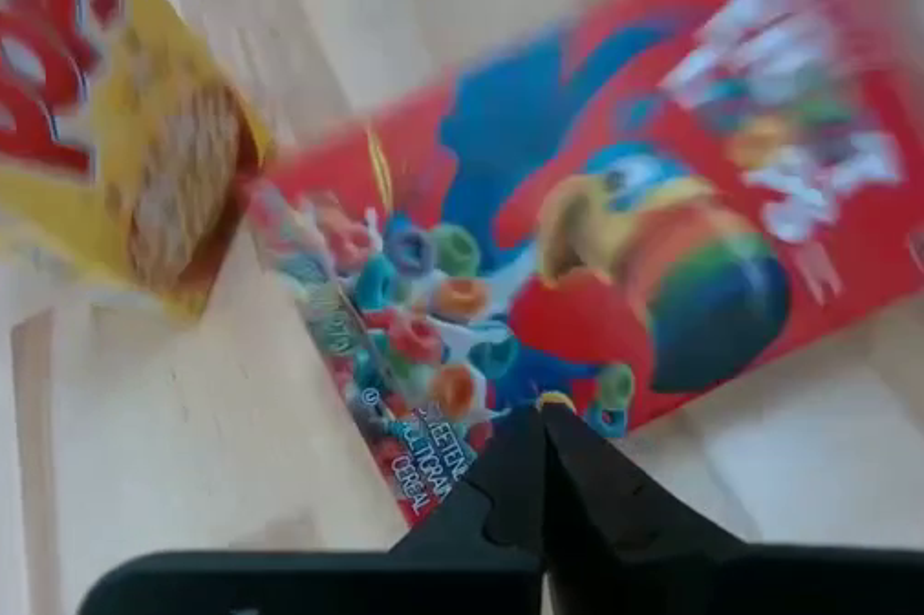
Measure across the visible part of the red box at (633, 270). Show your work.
True size ≈ 8.5 cm
Edges: (524, 45), (694, 396)
Size in the image = sqrt((694 - 524)^2 + (396 - 45)^2) = 390 px
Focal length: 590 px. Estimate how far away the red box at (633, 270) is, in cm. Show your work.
Depth = focal length * true size / size in the image = 590 * 8.5 / 390 = 12.9 cm
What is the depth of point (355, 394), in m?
0.130
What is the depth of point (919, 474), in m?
0.128
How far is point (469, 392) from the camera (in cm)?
12.7
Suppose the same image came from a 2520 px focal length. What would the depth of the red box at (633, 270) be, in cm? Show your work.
Depth = focal length * true size / size in the image = 2520 * 8.5 / 390 = 54.9 cm
